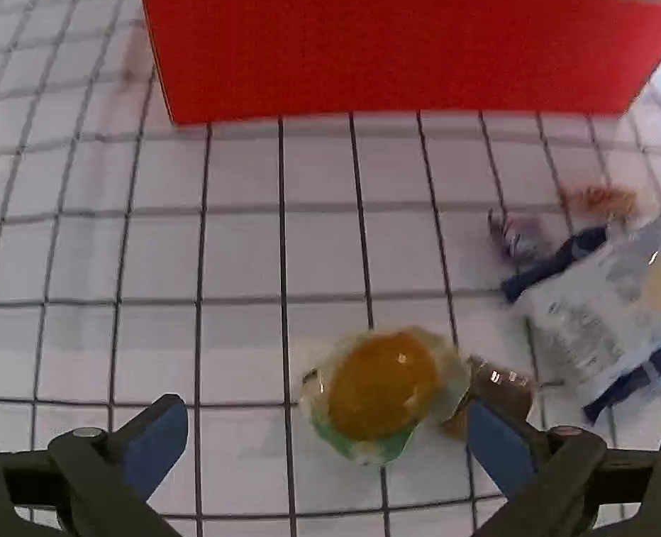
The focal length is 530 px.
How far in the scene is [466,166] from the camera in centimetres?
27.7

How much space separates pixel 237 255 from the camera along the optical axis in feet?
0.805

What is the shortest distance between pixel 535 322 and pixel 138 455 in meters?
0.189

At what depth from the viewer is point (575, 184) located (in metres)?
0.280

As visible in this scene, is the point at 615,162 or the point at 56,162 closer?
the point at 56,162

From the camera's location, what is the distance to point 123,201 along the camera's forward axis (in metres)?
0.253

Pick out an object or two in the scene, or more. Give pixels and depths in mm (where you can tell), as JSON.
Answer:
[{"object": "purple candy", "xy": [518, 233], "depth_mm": 248}, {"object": "round yellow-orange snack", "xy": [380, 392], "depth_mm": 201}, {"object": "orange candy", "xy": [600, 201], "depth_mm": 264}, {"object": "small brown candy", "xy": [504, 396]}, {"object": "red box", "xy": [405, 45], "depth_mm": 231}]

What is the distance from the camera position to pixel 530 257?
0.814ft

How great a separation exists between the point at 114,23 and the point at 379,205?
0.218m

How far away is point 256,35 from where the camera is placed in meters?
0.216

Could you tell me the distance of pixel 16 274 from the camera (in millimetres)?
232

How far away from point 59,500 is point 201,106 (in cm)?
21.8

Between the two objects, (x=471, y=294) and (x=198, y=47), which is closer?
(x=198, y=47)

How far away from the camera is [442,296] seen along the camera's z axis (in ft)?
0.802

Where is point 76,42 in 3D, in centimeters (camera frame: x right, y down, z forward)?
(-16.6, -14.9, 29.9)

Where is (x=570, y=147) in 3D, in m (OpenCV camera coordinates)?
(0.144, -0.073, 0.291)

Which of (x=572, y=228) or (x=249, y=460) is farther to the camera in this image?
(x=572, y=228)

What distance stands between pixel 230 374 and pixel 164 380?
1.16 inches
